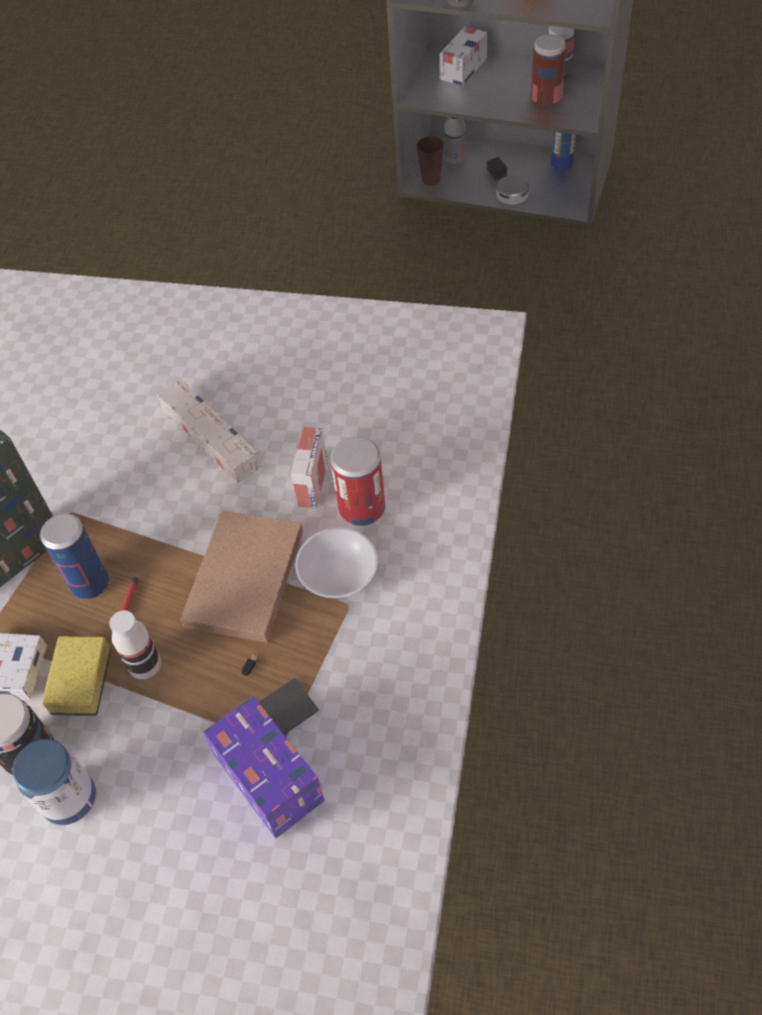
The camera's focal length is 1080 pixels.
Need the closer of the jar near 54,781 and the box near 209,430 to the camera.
jar
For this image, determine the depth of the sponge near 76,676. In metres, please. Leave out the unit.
1.34
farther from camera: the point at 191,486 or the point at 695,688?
point at 695,688
